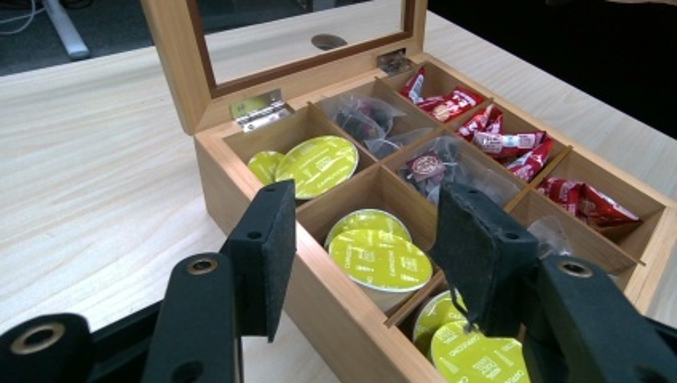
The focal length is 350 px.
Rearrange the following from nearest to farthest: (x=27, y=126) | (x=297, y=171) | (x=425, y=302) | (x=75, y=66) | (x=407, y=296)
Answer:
1. (x=407, y=296)
2. (x=425, y=302)
3. (x=297, y=171)
4. (x=27, y=126)
5. (x=75, y=66)

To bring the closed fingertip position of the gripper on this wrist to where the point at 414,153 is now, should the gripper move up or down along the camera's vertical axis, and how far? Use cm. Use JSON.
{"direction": "up", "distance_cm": 3.3}

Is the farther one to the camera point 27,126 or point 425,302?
point 27,126

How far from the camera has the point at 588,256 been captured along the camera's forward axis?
20.8 cm

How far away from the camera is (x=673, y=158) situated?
40.7cm

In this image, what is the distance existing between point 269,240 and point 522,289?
0.055 metres

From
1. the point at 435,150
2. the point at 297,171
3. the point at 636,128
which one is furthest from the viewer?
the point at 636,128

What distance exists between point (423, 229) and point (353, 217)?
0.042 metres

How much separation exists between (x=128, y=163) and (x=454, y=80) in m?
0.279

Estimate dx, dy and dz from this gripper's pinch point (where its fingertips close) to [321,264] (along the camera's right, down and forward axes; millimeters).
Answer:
(-17, 26, 46)

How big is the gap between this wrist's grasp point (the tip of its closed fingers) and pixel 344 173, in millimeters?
91

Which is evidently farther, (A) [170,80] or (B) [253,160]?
(B) [253,160]

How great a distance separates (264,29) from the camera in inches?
18.28

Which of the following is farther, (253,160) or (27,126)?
(27,126)

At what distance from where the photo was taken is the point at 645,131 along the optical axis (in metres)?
0.439

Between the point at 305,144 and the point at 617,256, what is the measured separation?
196 millimetres

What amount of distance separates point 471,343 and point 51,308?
22.9 centimetres

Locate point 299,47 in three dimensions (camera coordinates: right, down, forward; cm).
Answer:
(-5.1, -18.7, 44.5)

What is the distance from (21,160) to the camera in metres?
0.261

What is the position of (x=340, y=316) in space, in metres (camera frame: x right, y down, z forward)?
(0.001, 0.056, 0.156)

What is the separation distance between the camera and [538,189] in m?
0.238

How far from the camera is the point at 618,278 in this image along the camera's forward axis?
190 millimetres

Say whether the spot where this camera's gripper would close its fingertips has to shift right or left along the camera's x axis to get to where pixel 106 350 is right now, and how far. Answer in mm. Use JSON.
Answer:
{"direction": "left", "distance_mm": 51}

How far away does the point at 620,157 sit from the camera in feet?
1.280

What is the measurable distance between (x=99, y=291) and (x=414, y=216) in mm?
194

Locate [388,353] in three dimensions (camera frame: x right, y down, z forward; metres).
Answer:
(0.020, 0.065, 0.138)

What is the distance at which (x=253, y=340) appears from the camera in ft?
0.666
